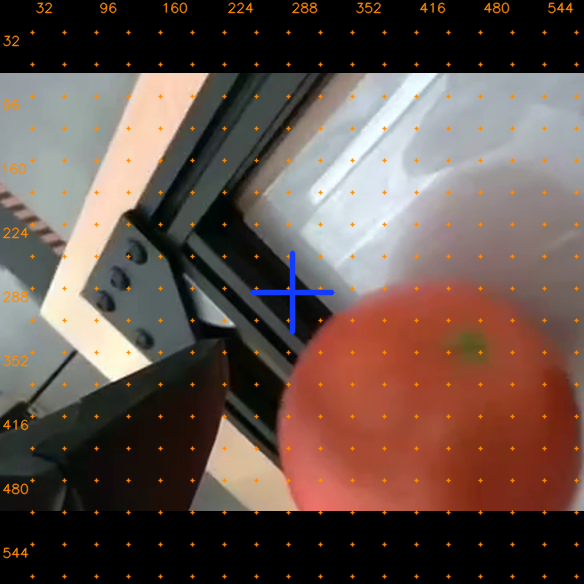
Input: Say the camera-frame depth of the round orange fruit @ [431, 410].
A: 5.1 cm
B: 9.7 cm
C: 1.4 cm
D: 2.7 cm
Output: B
